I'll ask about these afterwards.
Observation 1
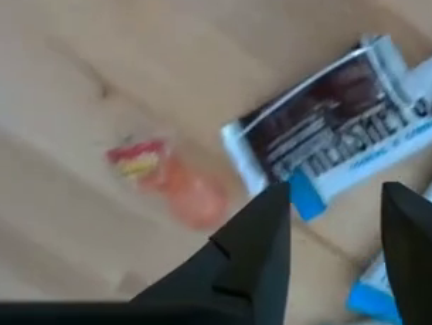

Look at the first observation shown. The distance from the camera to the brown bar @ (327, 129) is 17 cm.
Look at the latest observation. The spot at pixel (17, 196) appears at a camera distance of 23 cm.
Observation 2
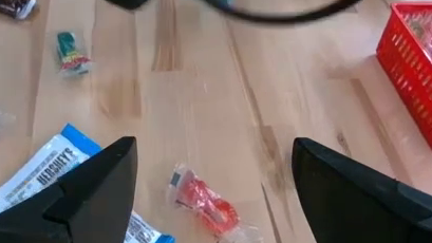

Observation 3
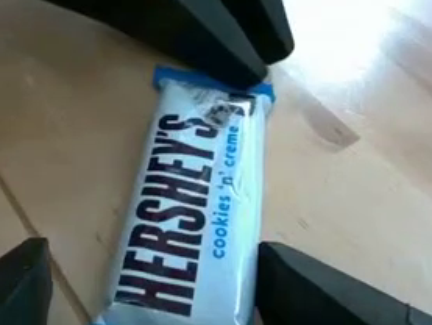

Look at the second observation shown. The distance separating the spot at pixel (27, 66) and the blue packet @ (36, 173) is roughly 11 cm.
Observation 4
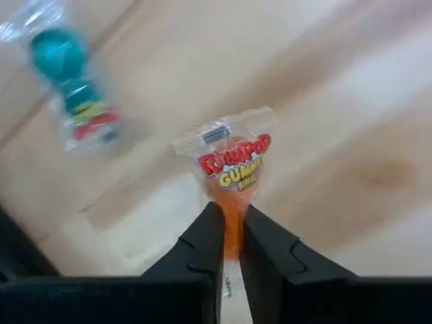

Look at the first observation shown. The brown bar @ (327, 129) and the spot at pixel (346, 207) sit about 4 cm from each other.
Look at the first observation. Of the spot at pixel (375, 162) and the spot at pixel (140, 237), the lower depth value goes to the spot at pixel (375, 162).
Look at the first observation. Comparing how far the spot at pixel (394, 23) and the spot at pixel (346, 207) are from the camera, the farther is the spot at pixel (346, 207).
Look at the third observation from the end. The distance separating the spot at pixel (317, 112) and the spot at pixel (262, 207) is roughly 11 cm.
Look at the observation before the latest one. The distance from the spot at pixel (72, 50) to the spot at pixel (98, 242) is 6 cm.
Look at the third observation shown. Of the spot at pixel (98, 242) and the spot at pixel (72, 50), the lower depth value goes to the spot at pixel (98, 242).
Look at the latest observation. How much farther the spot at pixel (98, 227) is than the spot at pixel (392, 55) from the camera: 5 cm.
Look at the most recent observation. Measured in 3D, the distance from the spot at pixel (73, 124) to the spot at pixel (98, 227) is 6 cm.
